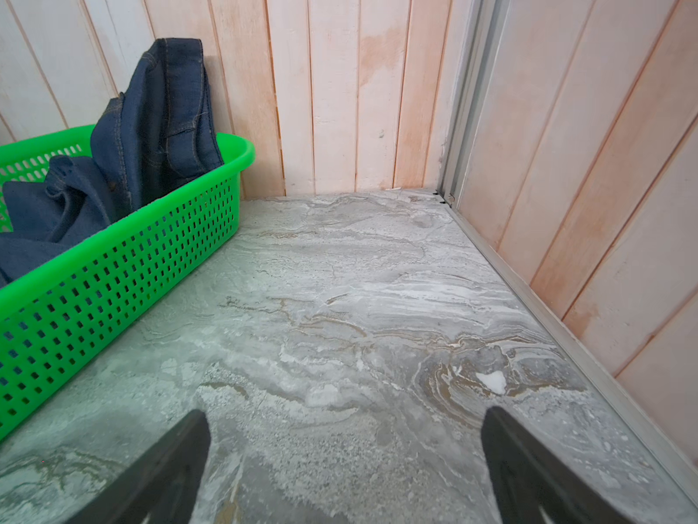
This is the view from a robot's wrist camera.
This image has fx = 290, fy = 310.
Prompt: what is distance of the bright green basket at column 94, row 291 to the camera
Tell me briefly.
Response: That's 212 millimetres.

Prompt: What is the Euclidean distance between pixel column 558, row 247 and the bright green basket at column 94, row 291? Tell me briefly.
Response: I'd say 446 millimetres.

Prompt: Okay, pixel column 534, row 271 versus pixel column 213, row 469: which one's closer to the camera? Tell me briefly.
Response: Pixel column 213, row 469 is nearer the lens.

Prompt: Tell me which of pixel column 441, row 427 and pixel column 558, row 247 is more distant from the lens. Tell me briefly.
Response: Pixel column 558, row 247, by depth.

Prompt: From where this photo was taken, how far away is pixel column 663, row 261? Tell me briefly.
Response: 247 millimetres or so.

